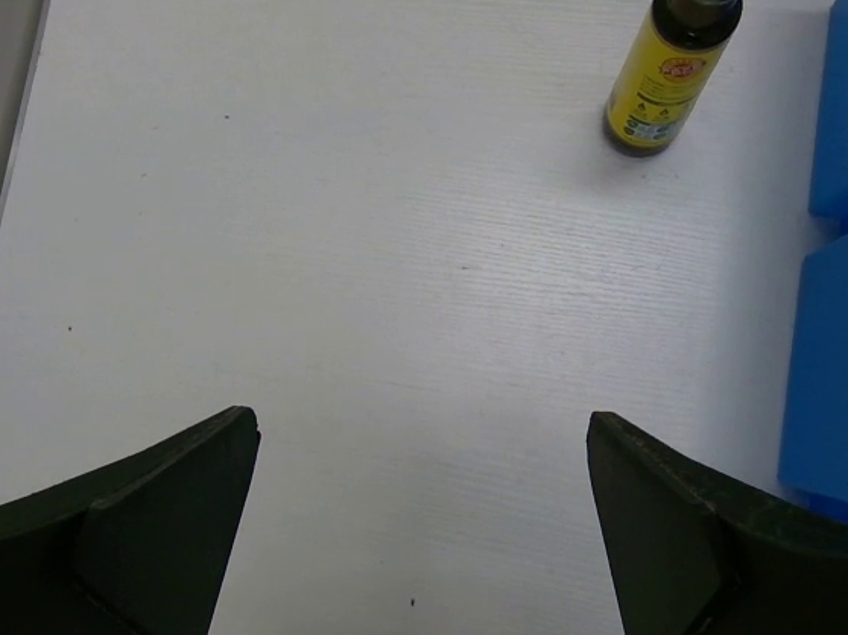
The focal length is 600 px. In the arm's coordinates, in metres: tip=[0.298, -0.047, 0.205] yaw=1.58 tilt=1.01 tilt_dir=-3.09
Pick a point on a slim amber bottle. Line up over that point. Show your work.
Slim amber bottle: pixel (692, 20)
Spot straight below the gripper: (452, 428)
Error right in the image ≈ 0.100 m
Error up in the image ≈ 0.162 m
Image right, in the arm's axes = (cos(yaw), sin(yaw)) = (cos(1.58), sin(1.58)) = (-0.009, 1.000)
Image up, in the arm's axes = (-sin(yaw), cos(yaw)) = (-1.000, -0.009)
Move = error right × image right + error up × image up = 0.100 × (-0.009, 1.000) + 0.162 × (-1.000, -0.009) = (-0.163, 0.099) m
Target = tip + move = (0.298, -0.047) + (-0.163, 0.099) = (0.135, 0.052) m
Length of the move = √((-0.163)² + 0.099²) = 0.191 m
Lined up before moving (within 0.02 m)? 0.191 ≥ 0.02, so no
